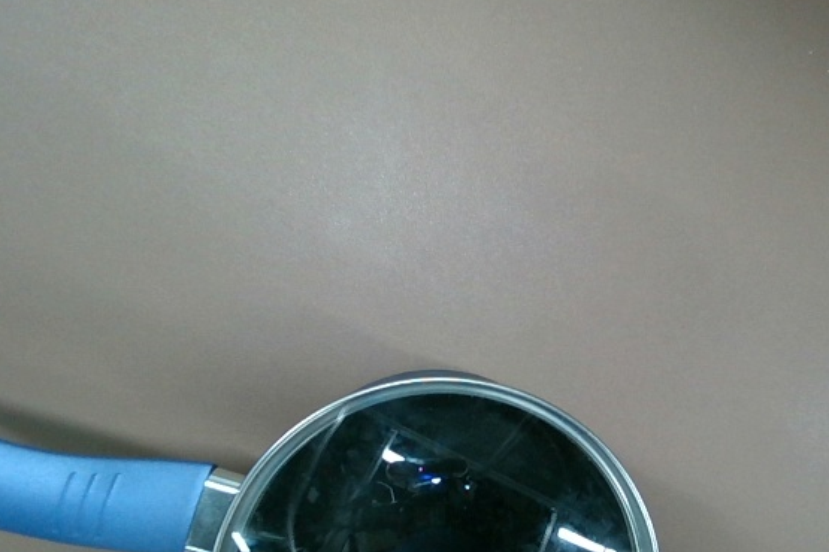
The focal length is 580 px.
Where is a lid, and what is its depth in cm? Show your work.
Location: (421, 476)
Endpoints: (220, 536), (653, 536)
Apparent span = 653 − 220 = 433 px
Physical span ≈ 16.7 cm
Depth = focal length × physical span / apparent span = 580 × 16.7 / 433 = 22.4 cm
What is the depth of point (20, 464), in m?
0.200
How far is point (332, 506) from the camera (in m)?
0.226
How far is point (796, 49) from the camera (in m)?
0.302
